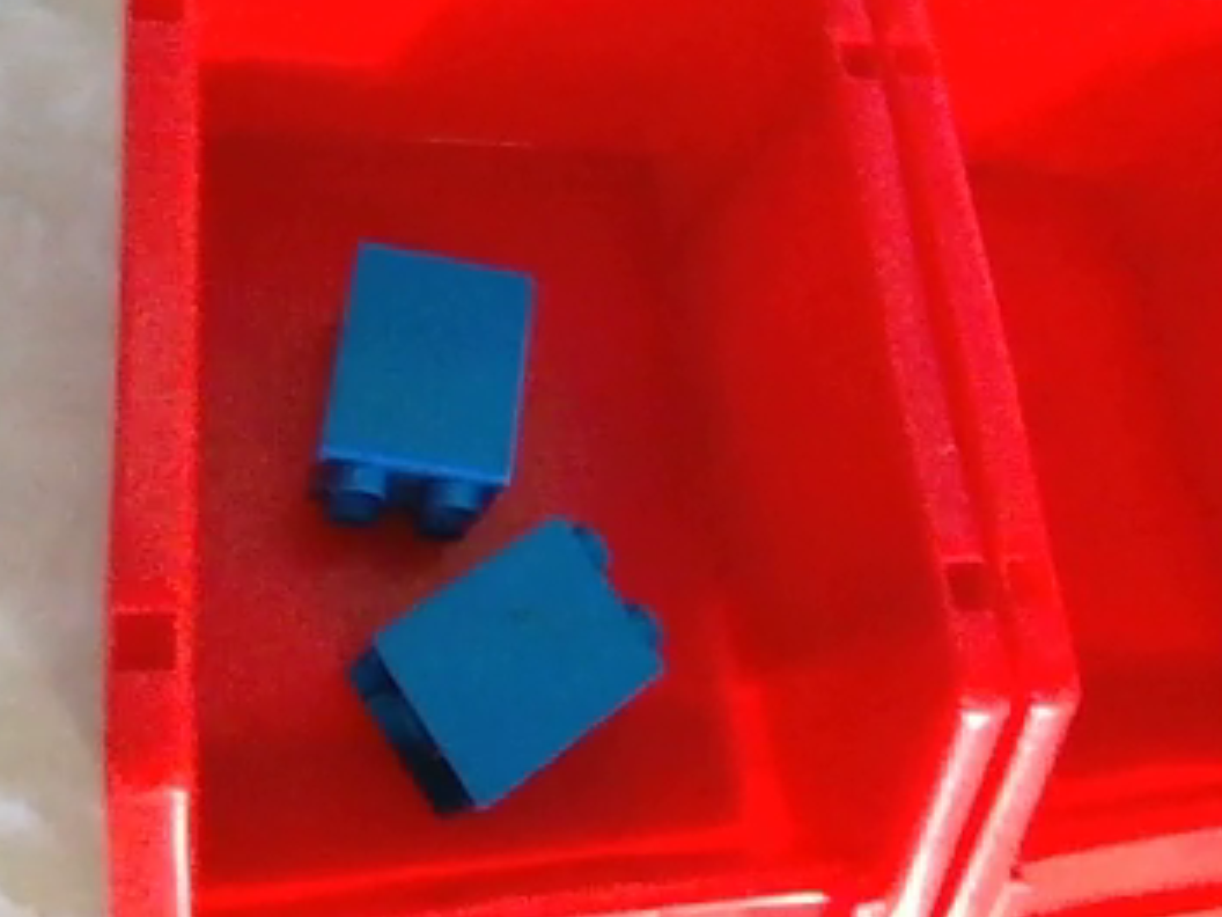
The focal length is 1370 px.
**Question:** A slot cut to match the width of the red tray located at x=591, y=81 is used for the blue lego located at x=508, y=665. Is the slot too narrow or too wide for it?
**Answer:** Too wide

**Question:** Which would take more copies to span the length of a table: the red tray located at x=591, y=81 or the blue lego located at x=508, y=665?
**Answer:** The blue lego

